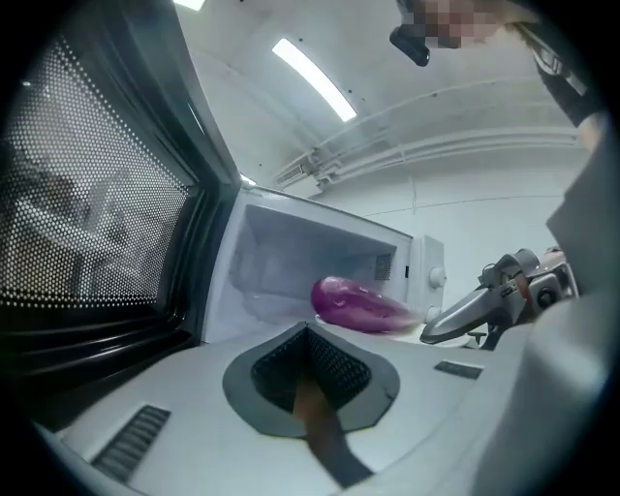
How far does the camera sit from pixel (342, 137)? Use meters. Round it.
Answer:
Somewhere near 2.31 m.
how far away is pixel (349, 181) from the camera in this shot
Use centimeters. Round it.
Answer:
292 cm, roughly.
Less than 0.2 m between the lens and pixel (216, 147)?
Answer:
yes
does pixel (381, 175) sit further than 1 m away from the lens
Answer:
yes
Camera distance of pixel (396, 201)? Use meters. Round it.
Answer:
About 2.09 m.
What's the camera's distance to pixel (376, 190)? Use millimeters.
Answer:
About 2416 mm.
